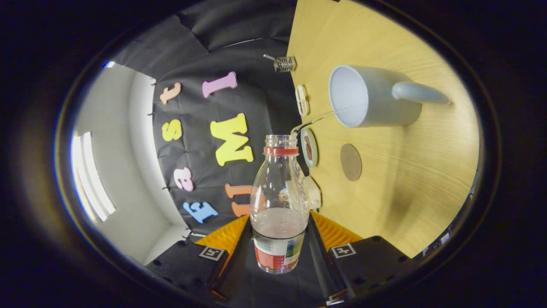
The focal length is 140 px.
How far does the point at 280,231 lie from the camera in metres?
0.104

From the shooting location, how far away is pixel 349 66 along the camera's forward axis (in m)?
0.094

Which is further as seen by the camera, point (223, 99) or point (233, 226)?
point (223, 99)

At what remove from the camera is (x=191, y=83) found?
0.868 metres

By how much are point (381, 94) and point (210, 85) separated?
1.152 metres

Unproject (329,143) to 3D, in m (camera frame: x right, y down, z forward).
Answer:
(0.184, -0.065, 0.464)

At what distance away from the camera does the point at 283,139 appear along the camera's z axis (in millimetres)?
109

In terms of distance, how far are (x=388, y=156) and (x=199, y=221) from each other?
1.555 meters

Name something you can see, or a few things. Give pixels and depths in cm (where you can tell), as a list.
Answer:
- grey cup (372,96): 9.2 cm
- clear bottle (280,205)
- worktop (410,201)
- round brown coaster (351,162): 33.0 cm

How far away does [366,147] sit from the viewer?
0.815ft

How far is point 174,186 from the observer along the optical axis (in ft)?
3.642

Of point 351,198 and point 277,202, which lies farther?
point 351,198

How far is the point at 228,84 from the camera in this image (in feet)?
2.773

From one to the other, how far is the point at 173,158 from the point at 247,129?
2.665 ft

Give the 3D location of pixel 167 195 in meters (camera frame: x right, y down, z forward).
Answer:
(-1.277, 0.487, 1.212)

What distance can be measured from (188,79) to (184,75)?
112mm

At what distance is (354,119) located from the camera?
130mm

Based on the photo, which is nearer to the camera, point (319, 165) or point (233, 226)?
point (233, 226)
